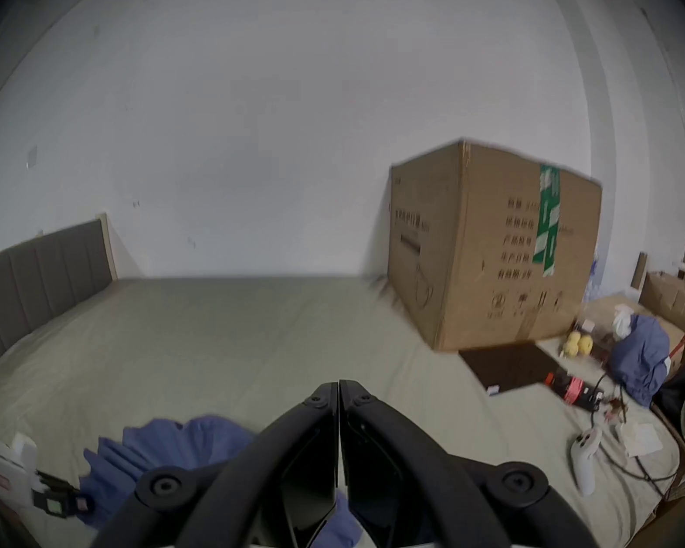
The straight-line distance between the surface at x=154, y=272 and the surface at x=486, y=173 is 1461 mm.
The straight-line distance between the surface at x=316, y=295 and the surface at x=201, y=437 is 627 mm.
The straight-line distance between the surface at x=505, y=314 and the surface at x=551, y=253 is 202 mm.
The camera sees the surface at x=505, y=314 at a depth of 536 mm.
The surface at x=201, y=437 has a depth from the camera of 309 mm.
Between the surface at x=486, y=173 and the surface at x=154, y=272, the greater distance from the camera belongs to the surface at x=154, y=272.
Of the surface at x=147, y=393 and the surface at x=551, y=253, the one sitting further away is the surface at x=551, y=253.
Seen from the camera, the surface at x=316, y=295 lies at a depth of 889 mm.
